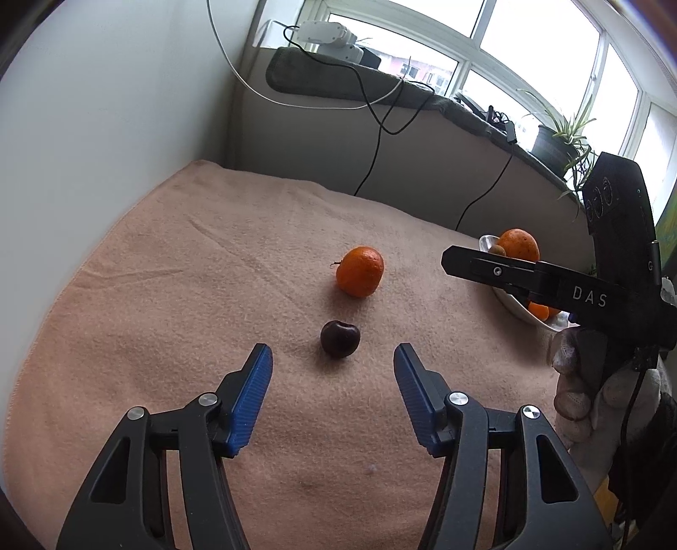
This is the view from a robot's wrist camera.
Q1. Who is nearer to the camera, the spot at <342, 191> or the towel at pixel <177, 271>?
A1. the towel at pixel <177, 271>

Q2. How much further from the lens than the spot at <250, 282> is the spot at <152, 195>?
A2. 30 mm

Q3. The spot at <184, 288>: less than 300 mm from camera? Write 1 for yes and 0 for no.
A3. 1

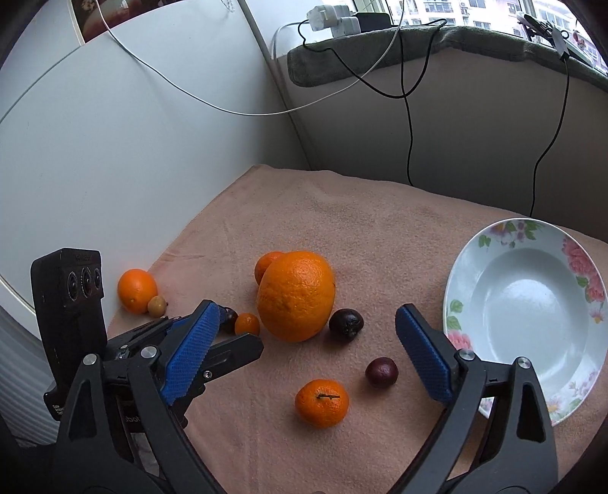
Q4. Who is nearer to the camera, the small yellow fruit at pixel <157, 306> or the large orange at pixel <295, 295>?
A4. the large orange

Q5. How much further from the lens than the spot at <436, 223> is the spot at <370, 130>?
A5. 162 mm

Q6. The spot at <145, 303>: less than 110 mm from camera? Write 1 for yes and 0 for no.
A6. 0

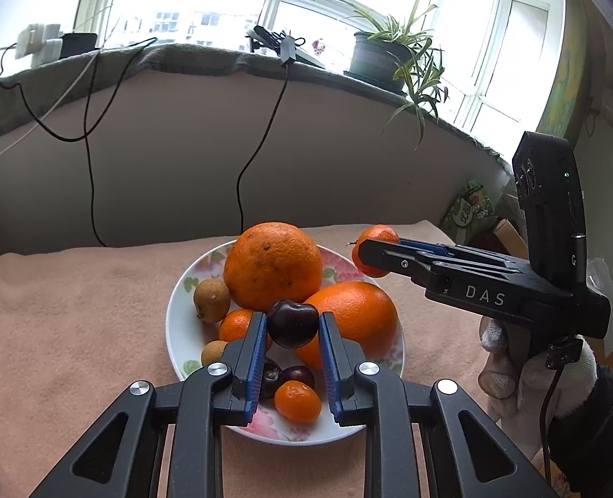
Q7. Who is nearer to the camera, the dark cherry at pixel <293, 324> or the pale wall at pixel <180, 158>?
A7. the dark cherry

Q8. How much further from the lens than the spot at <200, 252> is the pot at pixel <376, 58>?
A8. 150 mm

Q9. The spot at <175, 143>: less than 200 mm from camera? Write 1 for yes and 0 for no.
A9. 0

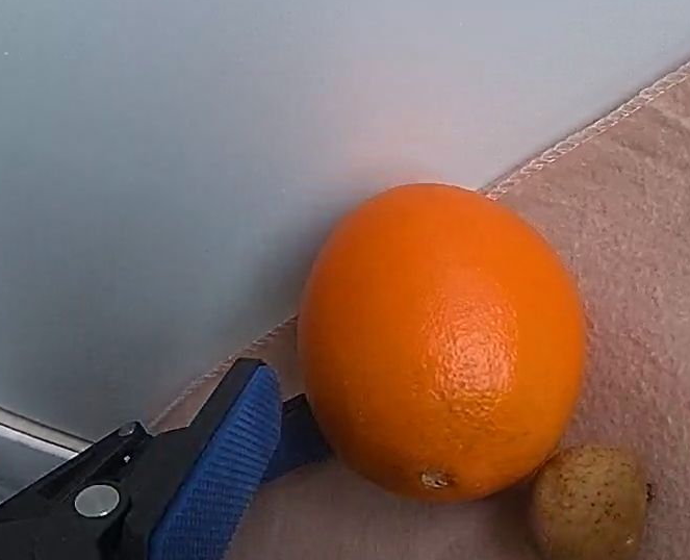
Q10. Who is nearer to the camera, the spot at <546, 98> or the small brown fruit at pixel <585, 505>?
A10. the small brown fruit at pixel <585, 505>

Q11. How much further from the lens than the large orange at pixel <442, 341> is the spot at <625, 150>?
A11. 40 mm

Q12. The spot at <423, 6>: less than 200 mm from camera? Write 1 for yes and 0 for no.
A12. 1

